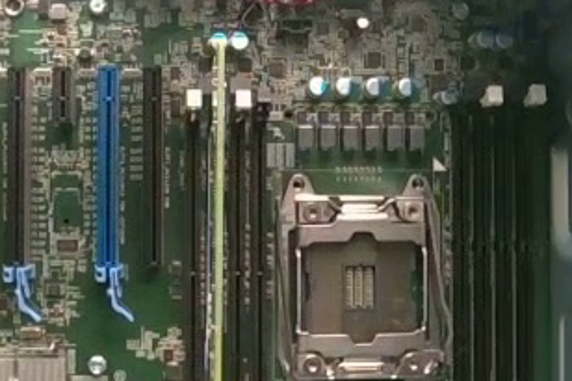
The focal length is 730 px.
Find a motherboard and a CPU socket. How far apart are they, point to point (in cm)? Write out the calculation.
Motherboard: pixel (158, 199), depth ≈ 33.2 cm
CPU socket: pixel (364, 316), depth ≈ 33.7 cm
Difference in the image plane ≈ 10.9 cm
Depth difference = 33.7 - 33.2 = 0.5 cm
Distance = √(difference in the image plane² + depth difference²) = √(10.9² + 0.5²) = 10.9 cm
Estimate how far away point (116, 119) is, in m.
0.332
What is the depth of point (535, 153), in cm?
34.4
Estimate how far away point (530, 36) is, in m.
0.345
